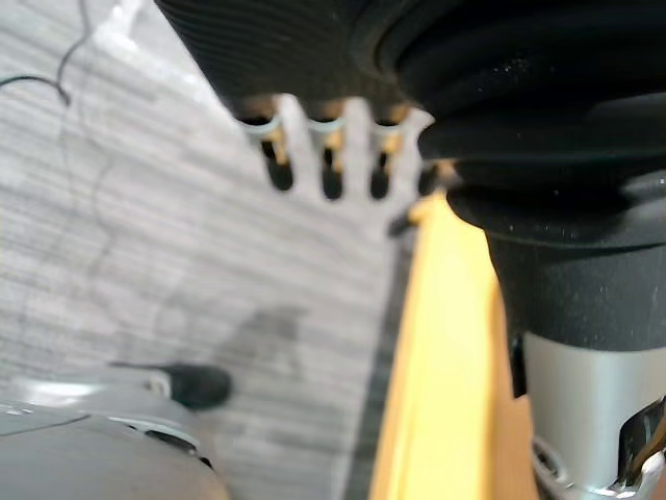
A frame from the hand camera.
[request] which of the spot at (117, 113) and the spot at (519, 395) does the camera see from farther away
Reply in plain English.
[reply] Of the two, the spot at (117, 113) and the spot at (519, 395), the farther is the spot at (117, 113).
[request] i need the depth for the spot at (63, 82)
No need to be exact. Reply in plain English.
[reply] The spot at (63, 82) has a depth from the camera of 533 mm.
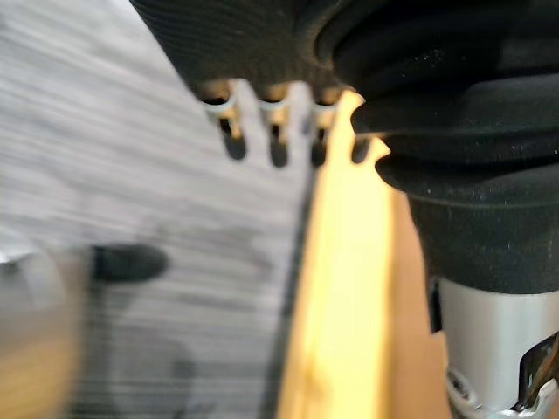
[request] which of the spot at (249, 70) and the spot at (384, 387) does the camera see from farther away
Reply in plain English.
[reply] Of the two, the spot at (249, 70) and the spot at (384, 387), the farther is the spot at (384, 387).
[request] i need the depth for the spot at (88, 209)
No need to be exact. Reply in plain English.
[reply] The spot at (88, 209) has a depth from the camera of 460 mm.
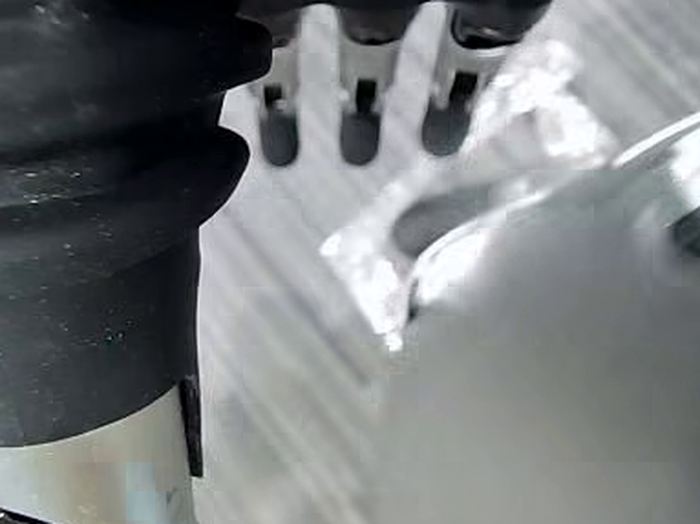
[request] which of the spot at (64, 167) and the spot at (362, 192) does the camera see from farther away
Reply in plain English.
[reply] Of the two, the spot at (64, 167) and the spot at (362, 192), the farther is the spot at (362, 192).
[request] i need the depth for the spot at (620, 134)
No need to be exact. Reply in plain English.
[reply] The spot at (620, 134) has a depth from the camera of 539 mm.
